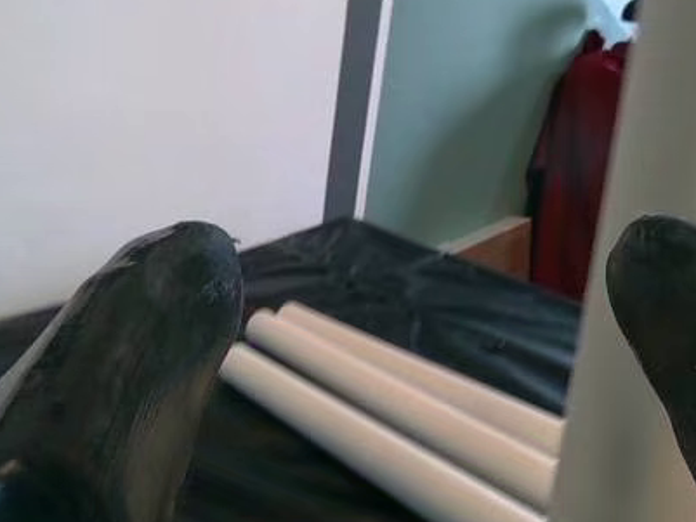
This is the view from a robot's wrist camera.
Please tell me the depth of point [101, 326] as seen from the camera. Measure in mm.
About 70 millimeters from the camera.

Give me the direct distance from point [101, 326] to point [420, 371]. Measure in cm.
roughly 46 centimeters

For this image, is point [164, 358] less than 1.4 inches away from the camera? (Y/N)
N

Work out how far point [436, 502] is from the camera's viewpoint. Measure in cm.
Its depth is about 39 centimeters.

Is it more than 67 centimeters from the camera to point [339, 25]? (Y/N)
Y

